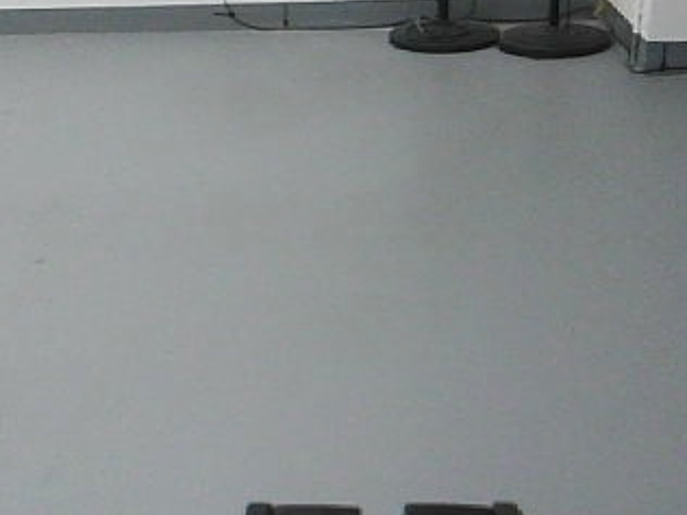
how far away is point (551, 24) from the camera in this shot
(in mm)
3751 millimeters.
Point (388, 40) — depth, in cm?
390.6 centimeters.
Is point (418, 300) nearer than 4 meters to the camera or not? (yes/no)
Yes.
